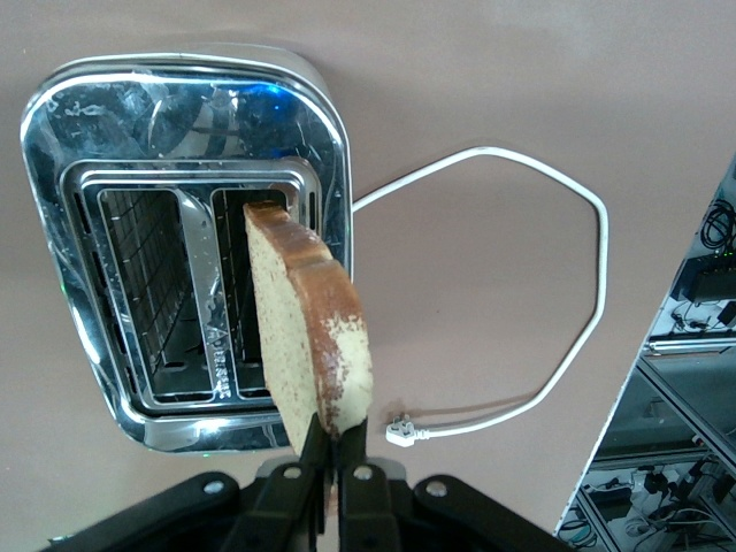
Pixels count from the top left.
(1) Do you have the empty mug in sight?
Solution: Nope
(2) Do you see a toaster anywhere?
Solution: Yep
